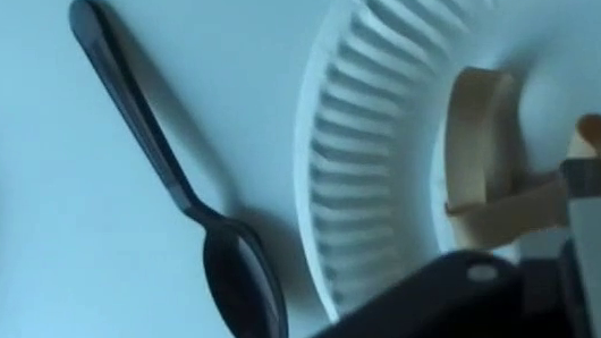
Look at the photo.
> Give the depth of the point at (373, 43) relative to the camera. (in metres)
0.261 m
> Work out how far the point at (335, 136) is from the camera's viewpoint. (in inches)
11.0 in
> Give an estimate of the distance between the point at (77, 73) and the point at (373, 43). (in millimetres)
147 mm
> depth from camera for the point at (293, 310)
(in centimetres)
33.6 cm
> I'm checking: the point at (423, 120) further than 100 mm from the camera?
yes
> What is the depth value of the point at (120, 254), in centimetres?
38.0 cm
